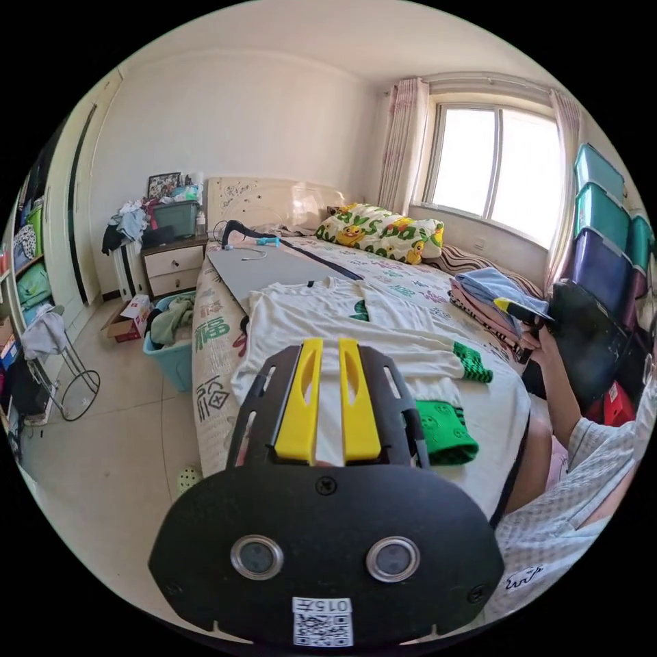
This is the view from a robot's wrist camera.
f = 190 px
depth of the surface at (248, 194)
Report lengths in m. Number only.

1.967

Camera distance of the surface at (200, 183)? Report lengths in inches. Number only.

60.4

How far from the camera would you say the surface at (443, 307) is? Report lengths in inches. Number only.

32.6

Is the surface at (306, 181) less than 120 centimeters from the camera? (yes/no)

no

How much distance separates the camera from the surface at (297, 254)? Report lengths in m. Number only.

1.324

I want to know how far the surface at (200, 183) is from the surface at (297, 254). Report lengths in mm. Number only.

1818

